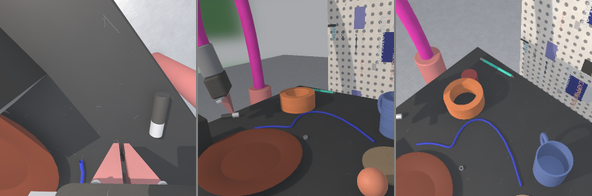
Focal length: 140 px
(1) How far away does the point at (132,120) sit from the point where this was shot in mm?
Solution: 159
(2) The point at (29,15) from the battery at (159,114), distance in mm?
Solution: 144
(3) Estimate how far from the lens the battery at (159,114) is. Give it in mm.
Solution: 137
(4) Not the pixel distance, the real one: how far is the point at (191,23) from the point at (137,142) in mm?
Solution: 802
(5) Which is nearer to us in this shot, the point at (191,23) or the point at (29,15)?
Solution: point at (29,15)
